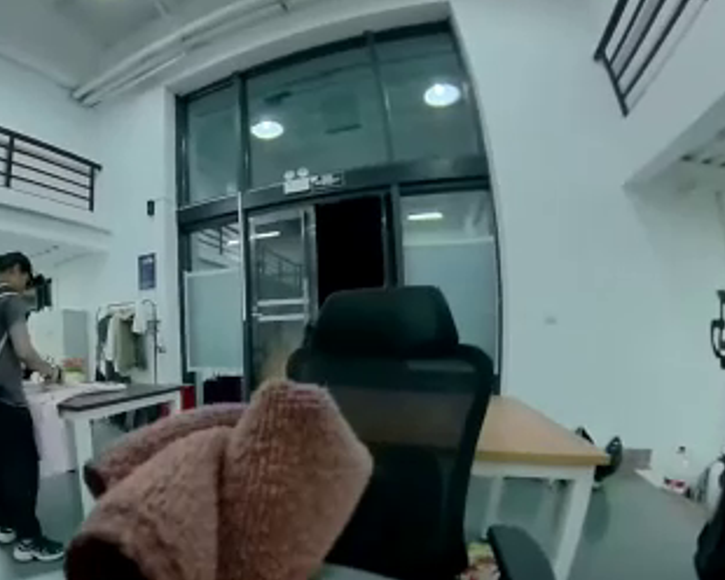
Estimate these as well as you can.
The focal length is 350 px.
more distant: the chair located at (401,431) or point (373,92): Point (373,92).
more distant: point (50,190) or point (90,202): Point (90,202).
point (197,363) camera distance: 12.4 feet.
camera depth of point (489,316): 11.5 feet.
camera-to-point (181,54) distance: 12.1 feet.
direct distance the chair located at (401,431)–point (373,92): 13.2 feet.
